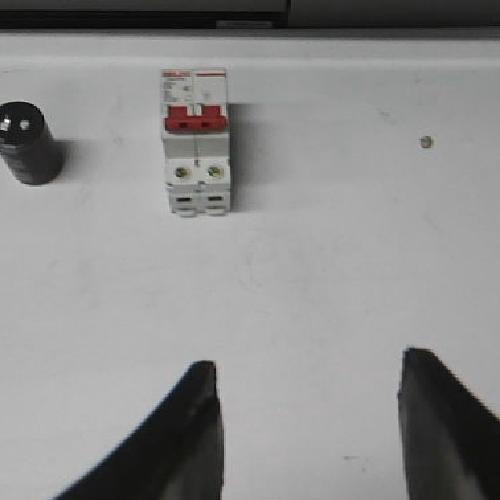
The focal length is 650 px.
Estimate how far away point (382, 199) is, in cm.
41.3
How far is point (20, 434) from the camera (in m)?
0.334
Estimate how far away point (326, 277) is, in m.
0.387
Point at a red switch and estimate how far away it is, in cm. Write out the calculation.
Location: (193, 142)
Edge pixels: (193, 69), (199, 213)
Span in pixels = sqrt((199 - 193)^2 + (213 - 69)^2) = 144 px
True span ≈ 8.4 cm
Depth = focal length * true span / span in pixels = 650 * 8.4 / 144 = 37.9 cm
